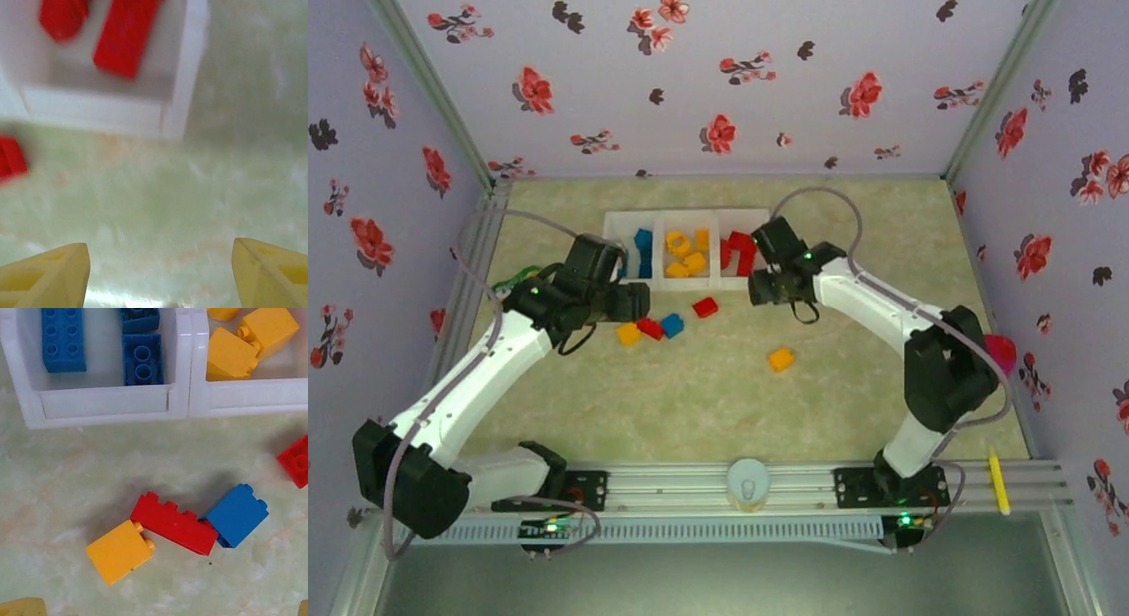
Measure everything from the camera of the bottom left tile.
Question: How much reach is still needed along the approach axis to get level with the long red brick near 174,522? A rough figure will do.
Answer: 14 centimeters more.

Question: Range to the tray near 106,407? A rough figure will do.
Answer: The camera is 25 centimeters from the tray near 106,407.

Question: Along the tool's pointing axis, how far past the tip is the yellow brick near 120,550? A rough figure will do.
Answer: Around 12 centimeters forward.

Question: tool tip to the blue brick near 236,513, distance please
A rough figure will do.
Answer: 17 centimeters from the fingertips.

